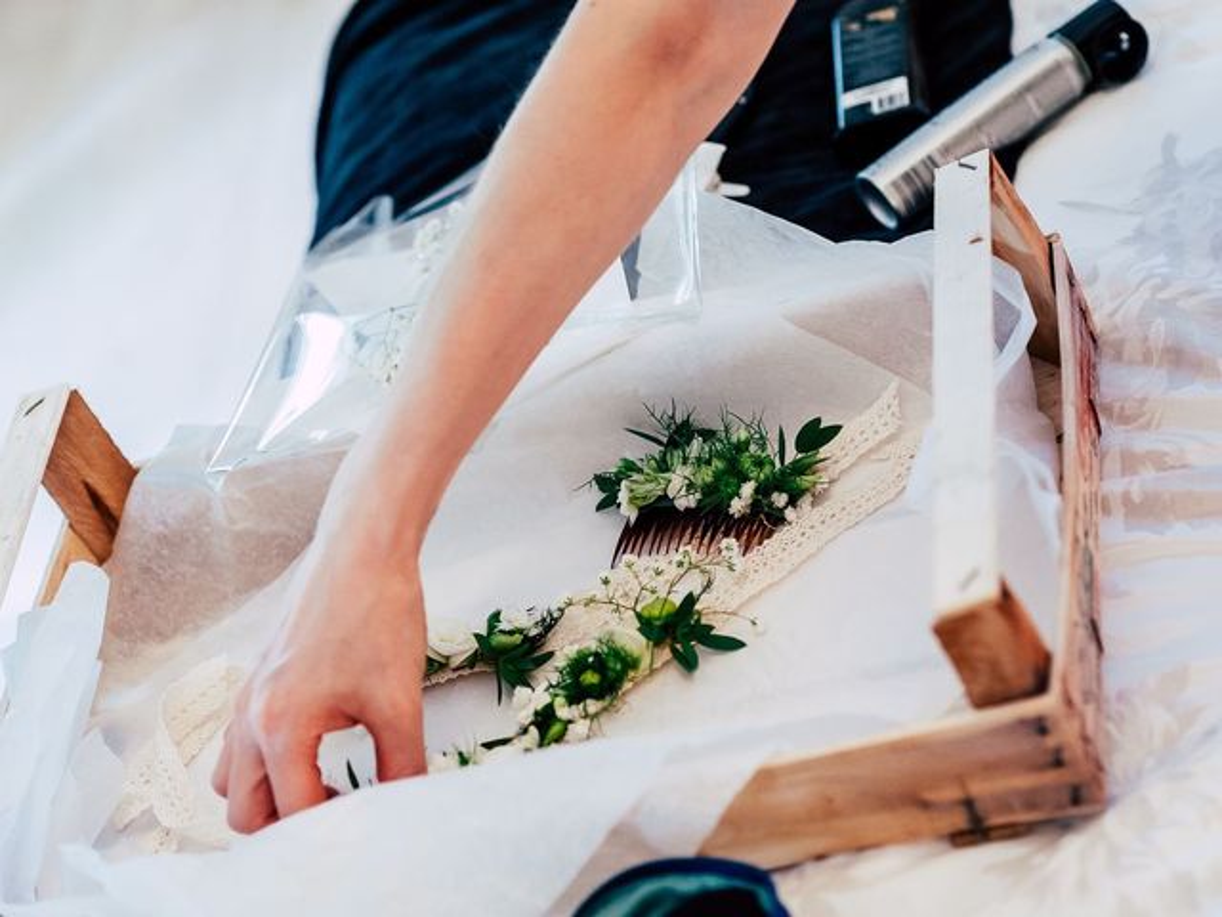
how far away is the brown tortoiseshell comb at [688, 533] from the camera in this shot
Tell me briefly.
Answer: Approximately 1.23 m.
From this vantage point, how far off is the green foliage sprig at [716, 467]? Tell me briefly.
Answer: Close to 1.22 m.
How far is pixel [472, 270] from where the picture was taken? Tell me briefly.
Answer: Around 1.09 m.
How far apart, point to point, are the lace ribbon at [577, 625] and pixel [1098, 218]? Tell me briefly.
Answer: Around 0.39 m.
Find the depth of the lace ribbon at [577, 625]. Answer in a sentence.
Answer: I'd say 1.21 m.
